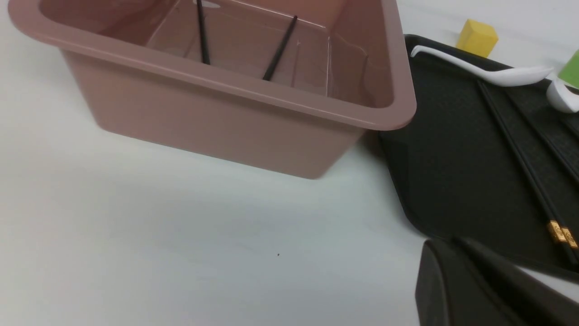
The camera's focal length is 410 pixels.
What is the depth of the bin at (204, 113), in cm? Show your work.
Actual size ≈ 20.0 cm
Opposite edges: (80, 89), (414, 89)
Apparent size = 414 - 80 = 334 px
Depth = focal length · actual size / apparent size = 410 · 20.0 / 334 = 24.6 cm
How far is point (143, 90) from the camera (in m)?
0.23
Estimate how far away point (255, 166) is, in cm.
29.2
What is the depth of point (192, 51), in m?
0.38
